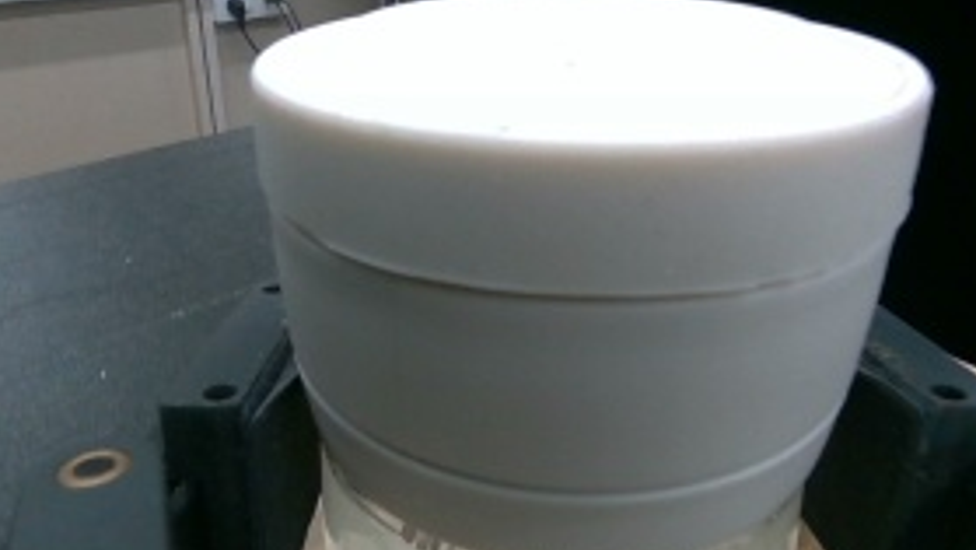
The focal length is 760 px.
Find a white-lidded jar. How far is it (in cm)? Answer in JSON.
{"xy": [582, 299], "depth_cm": 5.2}
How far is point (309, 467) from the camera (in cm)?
8.4
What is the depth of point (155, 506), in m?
0.060
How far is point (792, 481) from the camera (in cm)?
6.8
